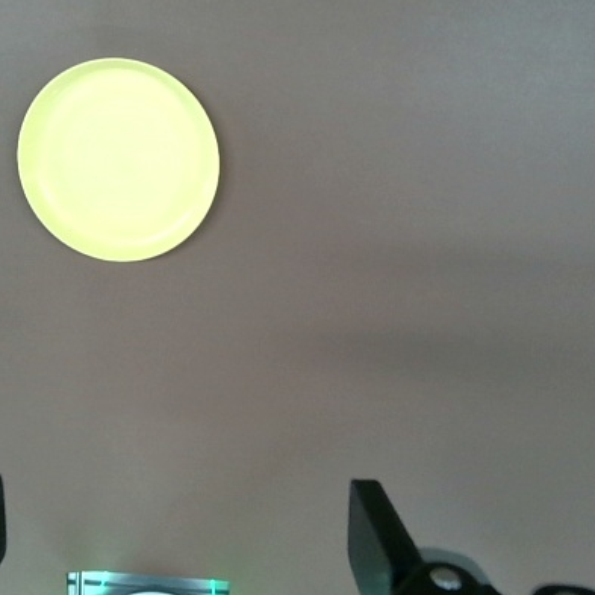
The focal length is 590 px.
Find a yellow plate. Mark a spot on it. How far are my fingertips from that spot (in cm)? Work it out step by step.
Where the fingertips would meet: pixel (183, 494), depth ≈ 16.4 cm
Yellow plate: pixel (118, 146), depth ≈ 54.4 cm
Ahead = object depth - fingertip depth = 54.4 - 16.4 = 38.0 cm
Right of the fingertips ≈ -8.5 cm
Down from the fingertips ≈ -18.5 cm
Total distance = √(ahead² + right² + down²) = √(38.0² + (-8.5)² + (-18.5)²) = 43.1 cm
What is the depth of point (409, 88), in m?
0.533
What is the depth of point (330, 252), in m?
0.578
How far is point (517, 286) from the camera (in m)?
0.590
